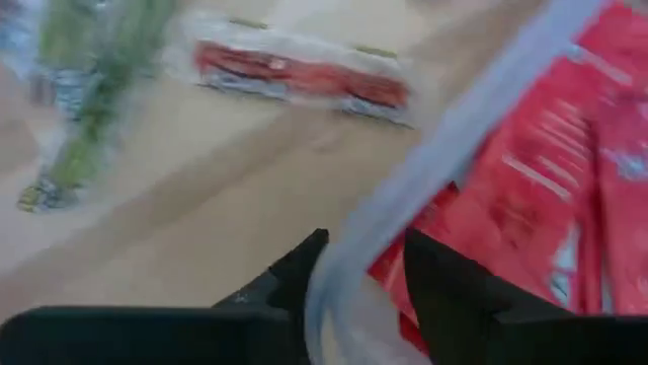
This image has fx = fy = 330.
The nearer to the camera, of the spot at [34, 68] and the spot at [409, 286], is the spot at [409, 286].
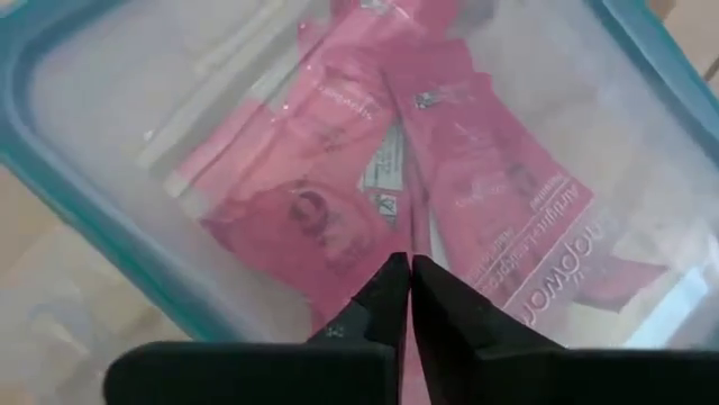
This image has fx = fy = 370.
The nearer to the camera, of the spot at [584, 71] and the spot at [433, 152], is the spot at [433, 152].
